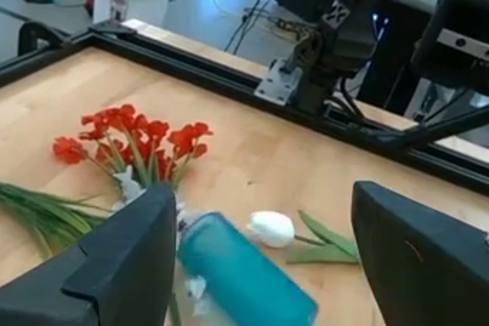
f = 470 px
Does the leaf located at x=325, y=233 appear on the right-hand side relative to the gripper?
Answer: yes
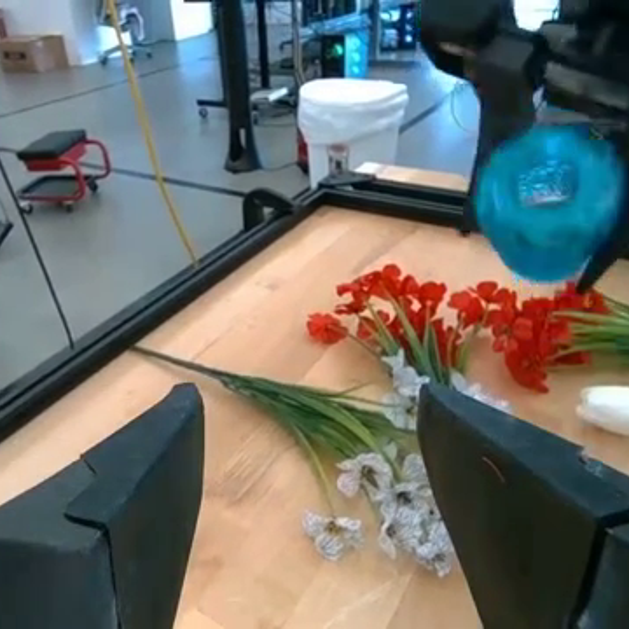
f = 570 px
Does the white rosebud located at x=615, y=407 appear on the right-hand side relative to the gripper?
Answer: yes
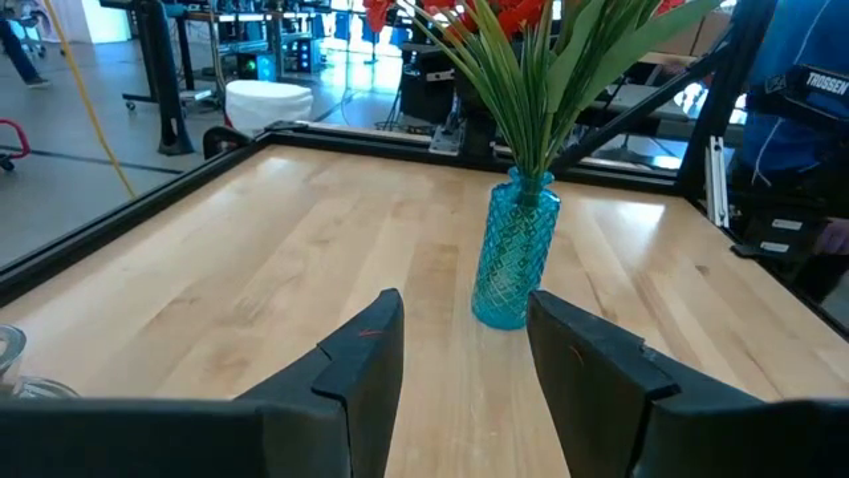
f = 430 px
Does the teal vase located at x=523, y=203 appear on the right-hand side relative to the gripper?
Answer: yes
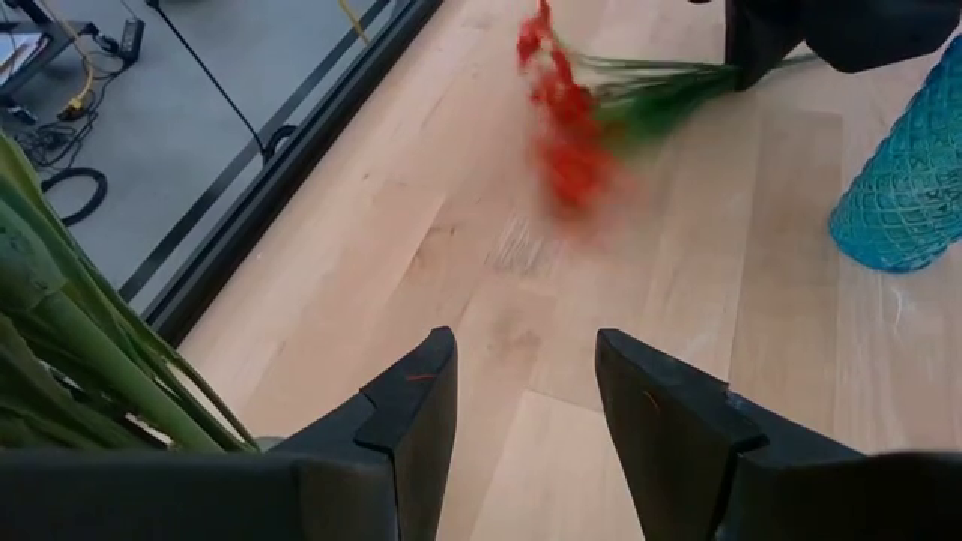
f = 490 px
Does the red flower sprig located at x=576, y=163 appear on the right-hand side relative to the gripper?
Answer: yes
